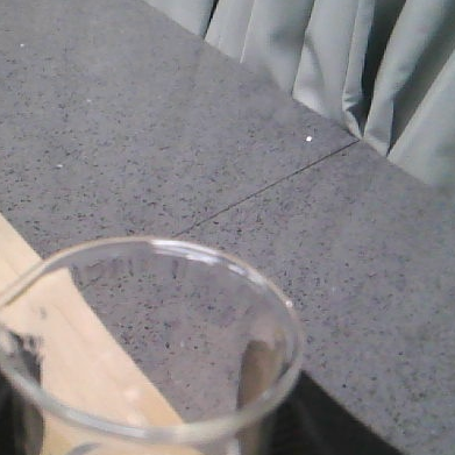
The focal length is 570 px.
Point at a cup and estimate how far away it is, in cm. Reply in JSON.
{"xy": [148, 350], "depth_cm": 11.3}
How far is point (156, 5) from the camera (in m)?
0.640
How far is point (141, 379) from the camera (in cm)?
11.6
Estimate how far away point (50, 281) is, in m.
0.102
